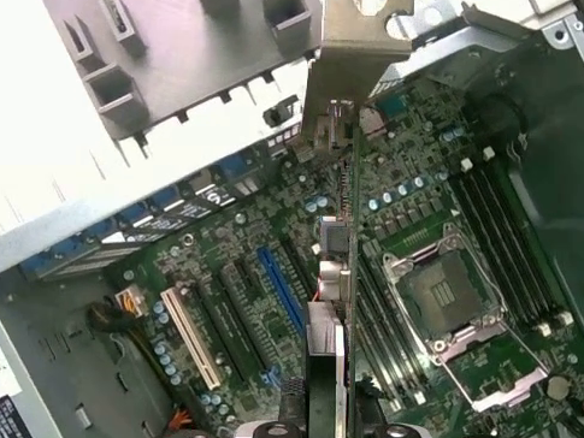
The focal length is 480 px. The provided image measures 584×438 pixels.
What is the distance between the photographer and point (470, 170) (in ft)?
1.251

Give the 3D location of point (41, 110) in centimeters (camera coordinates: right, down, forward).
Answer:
(-21.0, -9.1, 40.6)

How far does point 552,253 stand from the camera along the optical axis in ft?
1.234

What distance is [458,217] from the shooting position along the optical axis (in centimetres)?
38.6

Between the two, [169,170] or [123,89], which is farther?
[123,89]

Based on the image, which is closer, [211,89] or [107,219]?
[107,219]

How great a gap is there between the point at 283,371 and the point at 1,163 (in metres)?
0.292

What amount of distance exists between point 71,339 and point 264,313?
14.5 centimetres

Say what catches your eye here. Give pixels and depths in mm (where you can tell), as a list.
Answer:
- gpu [332,355]
- motherboard [426,194]: 386 mm
- empty processor socket [444,296]: 381 mm

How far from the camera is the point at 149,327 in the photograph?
1.250ft

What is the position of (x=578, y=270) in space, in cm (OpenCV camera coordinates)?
(21.9, 3.9, 35.1)

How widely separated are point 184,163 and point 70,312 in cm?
14.4

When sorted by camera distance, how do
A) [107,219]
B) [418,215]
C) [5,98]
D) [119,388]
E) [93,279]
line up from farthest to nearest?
[5,98], [418,215], [93,279], [119,388], [107,219]

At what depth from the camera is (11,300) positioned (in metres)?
0.252

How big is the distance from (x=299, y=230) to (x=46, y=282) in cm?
18.5

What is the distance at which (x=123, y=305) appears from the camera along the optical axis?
355 millimetres

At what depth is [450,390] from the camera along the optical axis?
0.379m

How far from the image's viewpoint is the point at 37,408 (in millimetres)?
234
